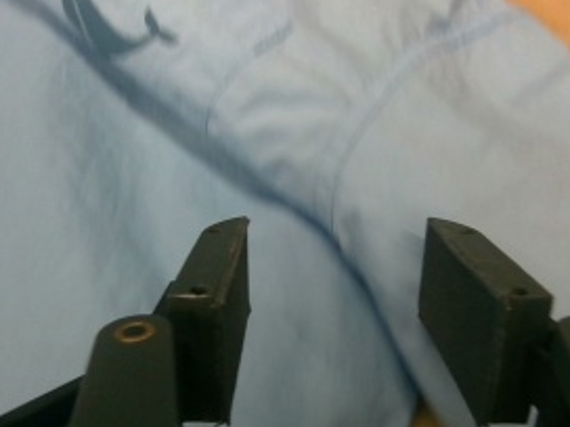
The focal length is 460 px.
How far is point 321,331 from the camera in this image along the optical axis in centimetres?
12.3

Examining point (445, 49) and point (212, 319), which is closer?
point (212, 319)

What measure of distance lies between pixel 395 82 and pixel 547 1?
81 millimetres

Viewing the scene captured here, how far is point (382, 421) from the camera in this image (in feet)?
0.353

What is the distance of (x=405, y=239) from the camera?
0.132 meters

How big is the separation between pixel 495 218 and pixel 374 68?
0.072m

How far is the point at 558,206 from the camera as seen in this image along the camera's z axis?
0.463ft

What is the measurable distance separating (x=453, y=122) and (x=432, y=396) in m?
0.096

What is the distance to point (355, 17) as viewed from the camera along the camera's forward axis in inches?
7.12

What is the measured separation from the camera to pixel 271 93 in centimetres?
16.6

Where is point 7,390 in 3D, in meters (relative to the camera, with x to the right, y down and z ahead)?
(-0.069, 0.044, 0.113)

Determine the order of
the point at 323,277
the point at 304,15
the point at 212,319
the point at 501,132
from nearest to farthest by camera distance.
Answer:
the point at 212,319 < the point at 323,277 < the point at 501,132 < the point at 304,15

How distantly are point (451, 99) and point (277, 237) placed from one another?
0.082m

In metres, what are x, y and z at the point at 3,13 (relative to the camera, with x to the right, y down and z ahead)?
(-0.115, -0.082, 0.189)

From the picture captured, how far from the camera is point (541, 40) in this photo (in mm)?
176

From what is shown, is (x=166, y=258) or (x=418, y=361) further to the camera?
(x=166, y=258)

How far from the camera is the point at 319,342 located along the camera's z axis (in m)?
0.122

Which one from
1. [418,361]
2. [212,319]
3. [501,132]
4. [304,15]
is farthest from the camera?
[304,15]

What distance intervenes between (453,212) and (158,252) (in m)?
0.091

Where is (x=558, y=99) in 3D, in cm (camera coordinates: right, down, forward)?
(10.1, -4.2, 16.5)

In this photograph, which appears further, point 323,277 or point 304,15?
point 304,15

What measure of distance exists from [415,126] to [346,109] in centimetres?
2.5

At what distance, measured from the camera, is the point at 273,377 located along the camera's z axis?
0.116 metres
